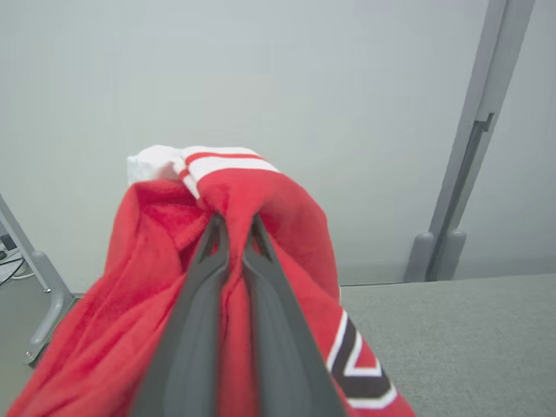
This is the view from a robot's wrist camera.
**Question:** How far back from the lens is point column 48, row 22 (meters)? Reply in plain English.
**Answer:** About 0.404 metres.

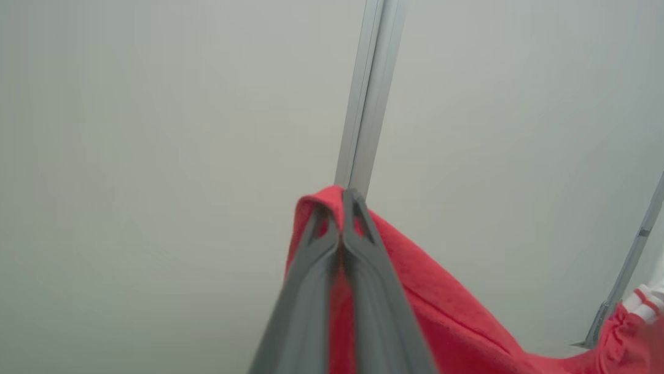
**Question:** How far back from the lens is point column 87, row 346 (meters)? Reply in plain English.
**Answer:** About 0.466 metres.

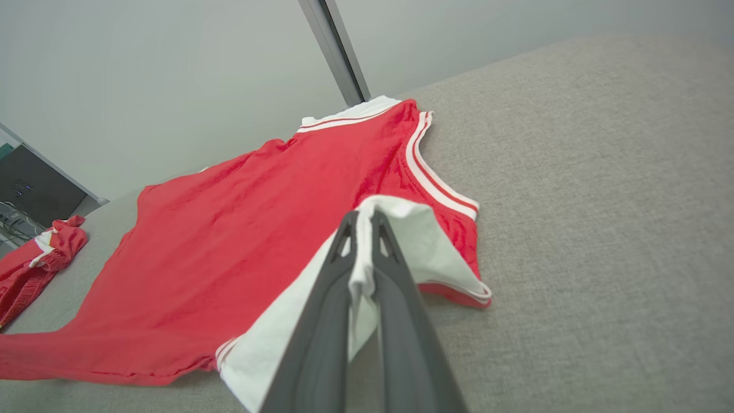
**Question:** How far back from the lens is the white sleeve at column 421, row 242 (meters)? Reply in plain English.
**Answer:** About 0.113 metres.

